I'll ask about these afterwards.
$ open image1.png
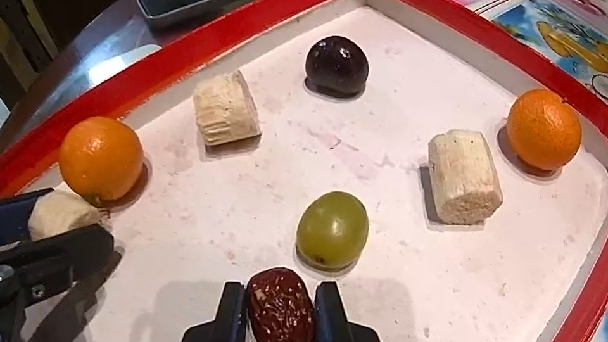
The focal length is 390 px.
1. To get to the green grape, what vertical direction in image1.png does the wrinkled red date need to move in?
up
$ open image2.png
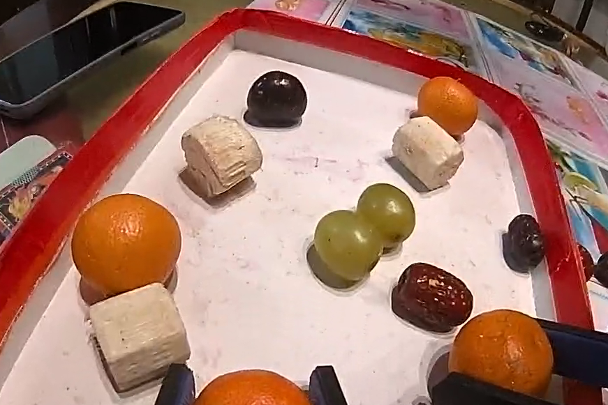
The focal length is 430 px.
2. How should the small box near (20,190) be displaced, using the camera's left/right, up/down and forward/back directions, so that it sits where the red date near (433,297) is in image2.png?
right: 17.7 cm, down: 4.8 cm, back: 4.6 cm
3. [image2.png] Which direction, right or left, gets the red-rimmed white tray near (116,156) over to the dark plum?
right
